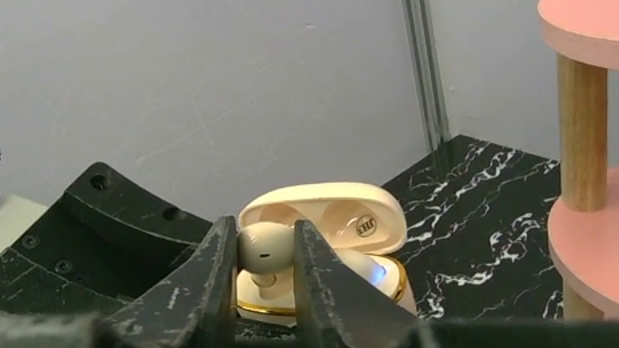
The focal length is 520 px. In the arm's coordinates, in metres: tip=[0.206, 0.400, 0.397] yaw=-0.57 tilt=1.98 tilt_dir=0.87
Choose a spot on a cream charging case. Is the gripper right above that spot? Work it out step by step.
Cream charging case: at (360, 218)
Where the gripper would land: (265, 231)
Gap right in the image ~ 0.027 m
Gap up in the image ~ 0.006 m
Image right, in the arm's axes = (cos(yaw), sin(yaw)) = (cos(-0.57), sin(-0.57)) = (0.842, -0.540)
Image up, in the arm's axes = (-sin(yaw), cos(yaw)) = (0.540, 0.842)
Move = gap right * image right + gap up * image up = 0.027 * (0.842, -0.540) + 0.006 * (0.540, 0.842) = (0.026, -0.010) m
Goal = tip + move = (0.206, 0.400) + (0.026, -0.010) = (0.232, 0.390) m
Length of the move = sqrt(0.026**2 + (-0.010)**2) = 0.028 m
Lined up (within 0.02 m)? 0.028 >= 0.02, so no
